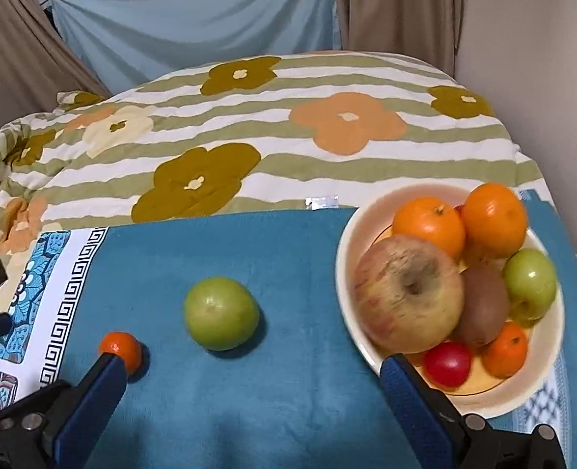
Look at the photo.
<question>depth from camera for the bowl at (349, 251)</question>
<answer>8 inches or so.</answer>
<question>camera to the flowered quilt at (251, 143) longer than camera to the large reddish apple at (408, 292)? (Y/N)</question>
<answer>Y</answer>
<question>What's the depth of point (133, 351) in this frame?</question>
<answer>The depth is 7 inches.</answer>
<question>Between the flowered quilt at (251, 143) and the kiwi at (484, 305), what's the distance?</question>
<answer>Just about 24 inches.</answer>
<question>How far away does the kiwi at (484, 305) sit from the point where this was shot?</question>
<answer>6 inches.</answer>
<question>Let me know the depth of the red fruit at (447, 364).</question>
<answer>Around 6 inches.</answer>
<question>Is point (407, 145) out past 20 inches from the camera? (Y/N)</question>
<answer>Y</answer>
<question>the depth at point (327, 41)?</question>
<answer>Somewhere near 48 inches.</answer>
